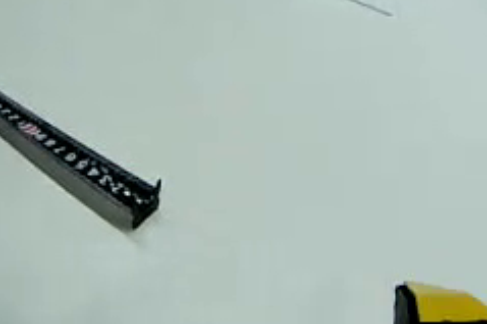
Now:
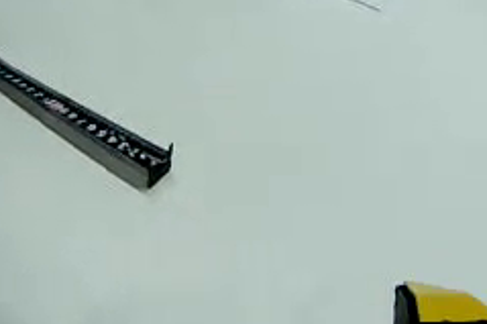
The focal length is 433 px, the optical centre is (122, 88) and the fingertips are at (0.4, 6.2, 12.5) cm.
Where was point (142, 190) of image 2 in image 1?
[125, 231]
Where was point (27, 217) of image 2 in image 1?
out of view
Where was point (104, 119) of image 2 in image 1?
[85, 147]
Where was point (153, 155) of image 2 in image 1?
[139, 192]
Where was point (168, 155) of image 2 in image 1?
[155, 193]
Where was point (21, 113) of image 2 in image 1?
out of view
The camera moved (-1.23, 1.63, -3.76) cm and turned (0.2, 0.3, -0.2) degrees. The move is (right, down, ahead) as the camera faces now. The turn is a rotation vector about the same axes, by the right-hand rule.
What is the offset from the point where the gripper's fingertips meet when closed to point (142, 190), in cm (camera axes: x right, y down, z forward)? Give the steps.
Match in image 1: (125, 231)
Lens distortion: small
Corrected for the turn = (125, 231) rotated by (-0.2, -0.3, 0.2) degrees = (122, 233)
Disparity in y = 233 − 190 = 43 px
Pixels from centre = 233 − 88 = 145 px
Depth = (focal length × move down − pixels from centre × move ahead) / disparity = (433 × 1.63 − 145 × (-3.76)) / 43 = (705.79 − (-545.2)) / 43 = 1250.99 / 43 = 29.1 cm
Right of the camera ≈ 1.4 cm
Down from the camera ≈ 7.0 cm
From the fingertips = (right, down, depth) − fingertips = (1.4, 7.0, 29.1) − (0.4, 6.2, 12.5) = (1.0, 0.8, 16.6) cm
Between the fingers? no
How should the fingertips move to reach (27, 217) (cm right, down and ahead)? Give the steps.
Match in image 1: out of view, so can't triangulate
Estimated depth ≈ 26.3 cm
Right of the camera ≈ -6.0 cm
Down from the camera ≈ 8.2 cm
From the fingertips = (right, down, depth) − fingertips = (-6.0, 8.2, 26.3) − (0.4, 6.2, 12.5) = (-6.4, 2.0, 13.8) cm
Between the fingers? no
